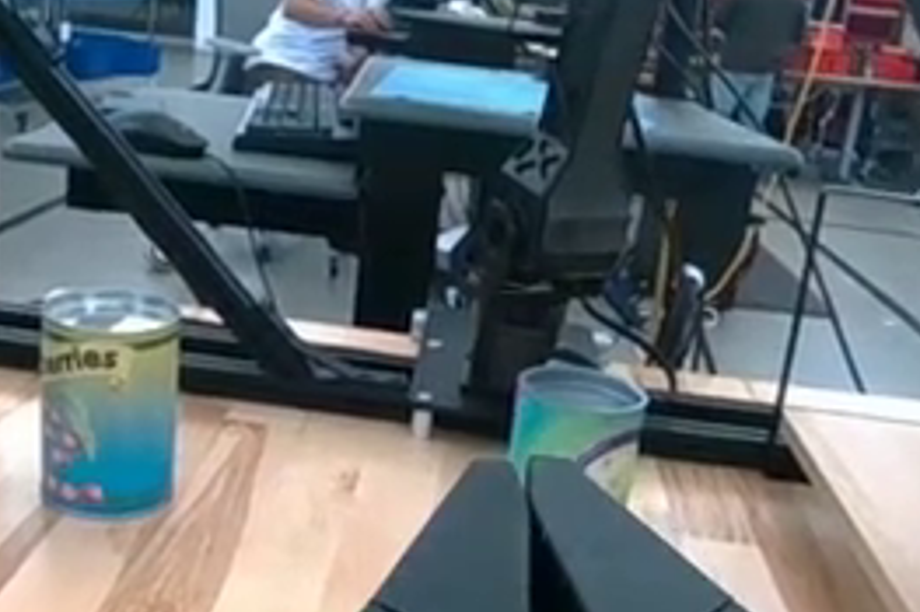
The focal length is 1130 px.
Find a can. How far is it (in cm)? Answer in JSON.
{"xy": [106, 326], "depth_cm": 54.5}
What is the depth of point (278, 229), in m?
1.196
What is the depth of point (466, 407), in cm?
71.2
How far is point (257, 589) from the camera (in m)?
0.516
